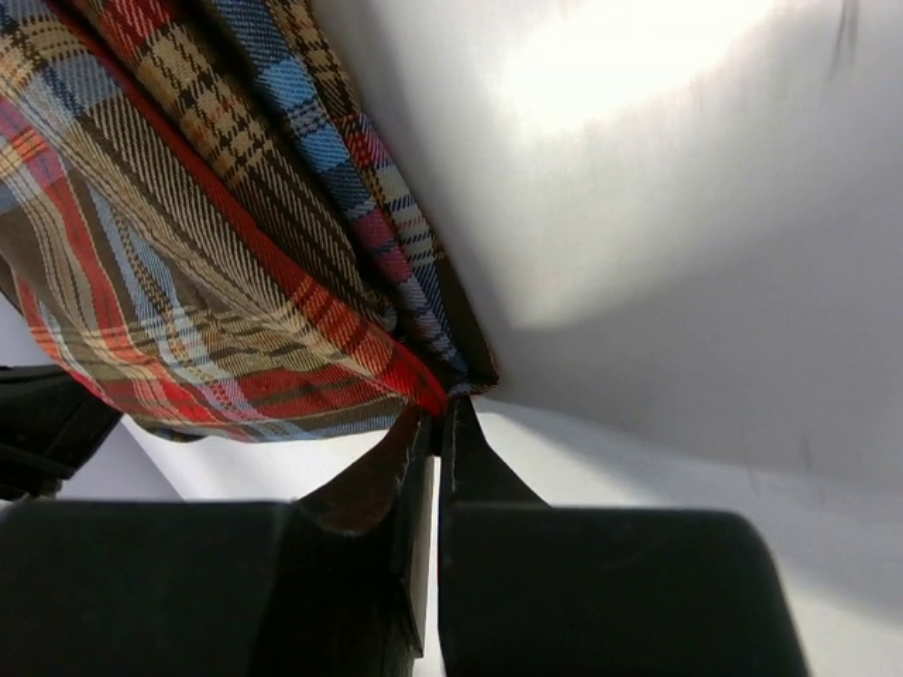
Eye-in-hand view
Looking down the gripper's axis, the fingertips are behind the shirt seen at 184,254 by 0.010 m.
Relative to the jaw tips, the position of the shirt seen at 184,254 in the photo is higher.
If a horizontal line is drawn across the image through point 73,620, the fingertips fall above it.
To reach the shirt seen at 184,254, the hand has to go left.
